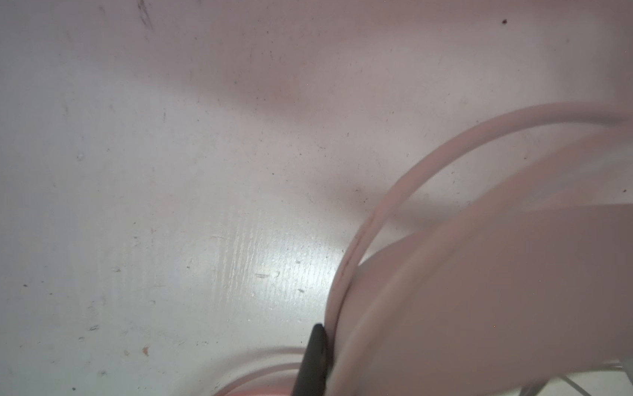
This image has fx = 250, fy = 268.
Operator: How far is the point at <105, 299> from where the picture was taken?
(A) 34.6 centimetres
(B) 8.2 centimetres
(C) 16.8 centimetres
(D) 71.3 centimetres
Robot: (C) 16.8 centimetres
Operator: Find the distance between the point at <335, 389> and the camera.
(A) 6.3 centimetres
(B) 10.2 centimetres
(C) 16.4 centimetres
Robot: (A) 6.3 centimetres
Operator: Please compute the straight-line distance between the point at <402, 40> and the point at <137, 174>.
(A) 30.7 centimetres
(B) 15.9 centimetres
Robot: (B) 15.9 centimetres
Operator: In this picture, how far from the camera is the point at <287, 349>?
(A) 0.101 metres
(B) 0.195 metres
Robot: (B) 0.195 metres
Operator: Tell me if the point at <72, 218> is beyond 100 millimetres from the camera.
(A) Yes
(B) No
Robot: (A) Yes
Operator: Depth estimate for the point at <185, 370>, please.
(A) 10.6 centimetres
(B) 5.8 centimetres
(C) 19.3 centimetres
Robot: (C) 19.3 centimetres
